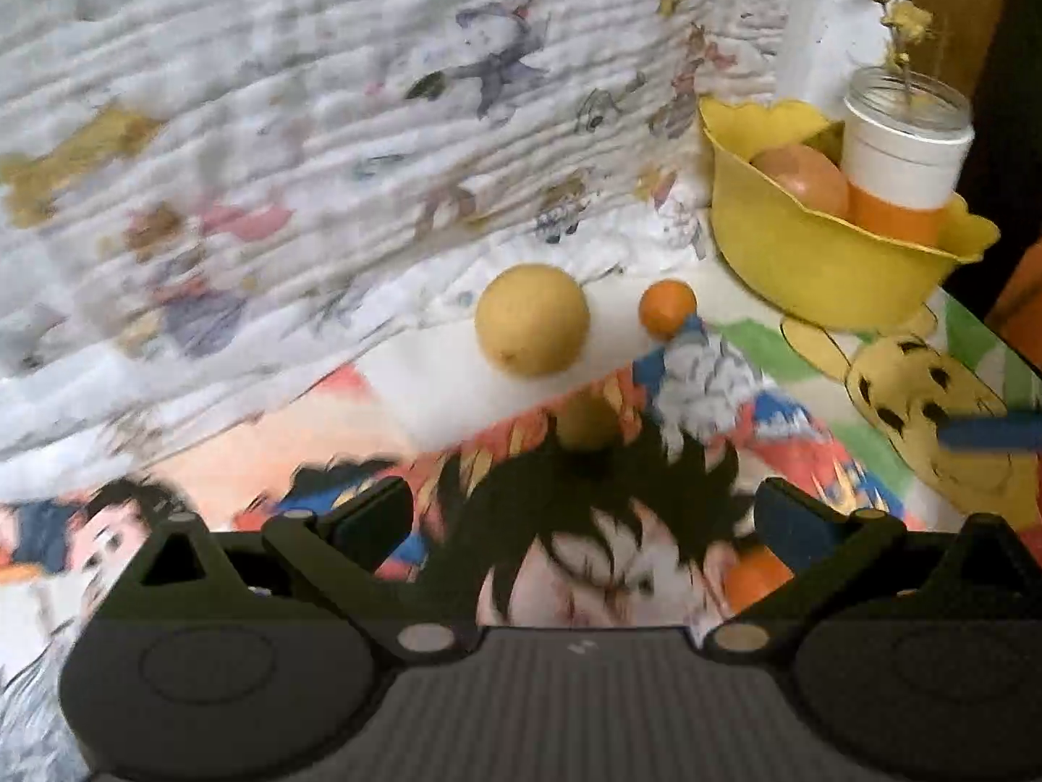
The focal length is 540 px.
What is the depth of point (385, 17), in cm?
17.1
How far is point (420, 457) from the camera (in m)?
0.235
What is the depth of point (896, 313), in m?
0.316
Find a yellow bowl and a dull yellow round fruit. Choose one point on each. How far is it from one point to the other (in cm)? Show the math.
Yellow bowl: at (822, 269), depth ~ 28.8 cm
Dull yellow round fruit: at (532, 318), depth ~ 25.1 cm
Offset across the image ~ 16.6 cm
Depth offset = 28.8 - 25.1 = 3.7 cm
Total distance = sqrt(offset across the image**2 + depth offset**2) = sqrt(16.6**2 + 3.7**2) = 17.0 cm
